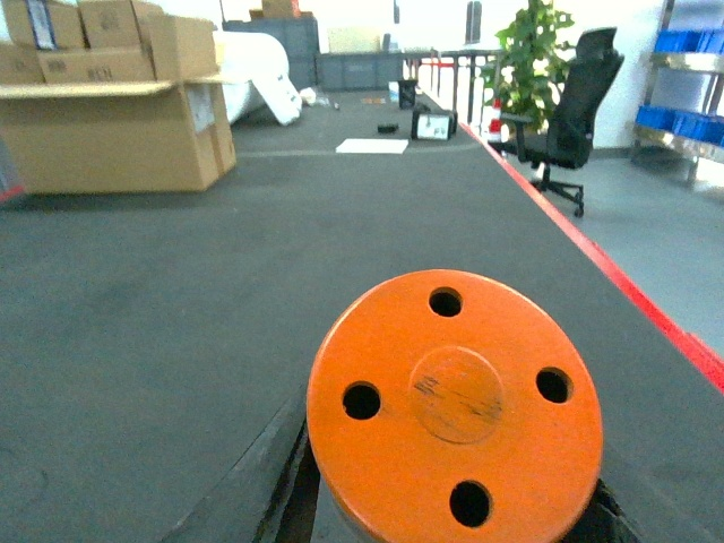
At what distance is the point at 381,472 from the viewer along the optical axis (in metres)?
0.064

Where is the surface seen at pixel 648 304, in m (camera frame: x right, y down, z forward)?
(0.372, 0.030, 0.604)

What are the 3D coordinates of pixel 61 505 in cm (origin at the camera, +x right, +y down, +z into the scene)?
(-25.3, 18.3, 37.1)

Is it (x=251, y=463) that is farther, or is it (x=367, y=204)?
(x=367, y=204)

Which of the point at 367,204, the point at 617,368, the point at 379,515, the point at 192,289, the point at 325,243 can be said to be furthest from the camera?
the point at 367,204

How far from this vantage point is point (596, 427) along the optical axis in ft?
0.218

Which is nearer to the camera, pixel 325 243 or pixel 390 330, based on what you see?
pixel 390 330

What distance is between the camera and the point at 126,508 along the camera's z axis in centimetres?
36.7

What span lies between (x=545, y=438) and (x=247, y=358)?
0.503 m

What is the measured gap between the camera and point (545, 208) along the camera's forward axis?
3.088ft

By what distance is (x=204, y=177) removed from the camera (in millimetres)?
1089

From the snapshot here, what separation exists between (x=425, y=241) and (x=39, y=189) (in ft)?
3.170

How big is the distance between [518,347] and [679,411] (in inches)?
19.00

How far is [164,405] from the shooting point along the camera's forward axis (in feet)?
1.537

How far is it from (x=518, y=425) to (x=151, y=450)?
1.437ft

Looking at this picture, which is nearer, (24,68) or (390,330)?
(390,330)

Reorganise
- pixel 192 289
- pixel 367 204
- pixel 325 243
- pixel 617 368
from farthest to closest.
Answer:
1. pixel 367 204
2. pixel 325 243
3. pixel 192 289
4. pixel 617 368

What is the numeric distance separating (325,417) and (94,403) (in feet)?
1.663

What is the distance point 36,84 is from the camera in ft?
3.360

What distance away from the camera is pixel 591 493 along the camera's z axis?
6.4cm

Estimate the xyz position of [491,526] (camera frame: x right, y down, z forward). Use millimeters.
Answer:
(16, 33, 60)

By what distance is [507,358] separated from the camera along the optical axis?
0.069 meters

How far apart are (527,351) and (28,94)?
117.0 centimetres
